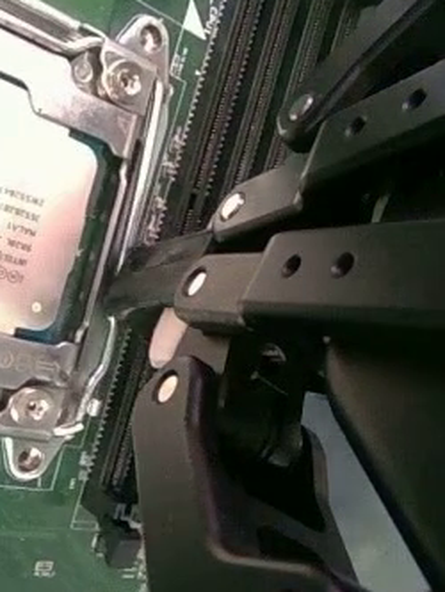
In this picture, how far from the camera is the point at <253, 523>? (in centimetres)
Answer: 9.0
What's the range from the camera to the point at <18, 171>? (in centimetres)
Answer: 13.4
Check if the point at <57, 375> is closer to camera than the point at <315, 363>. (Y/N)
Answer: N
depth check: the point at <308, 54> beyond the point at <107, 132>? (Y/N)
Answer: Y
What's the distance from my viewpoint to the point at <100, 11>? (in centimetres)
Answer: 14.8
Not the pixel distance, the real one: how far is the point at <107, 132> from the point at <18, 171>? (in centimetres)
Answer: 2.1
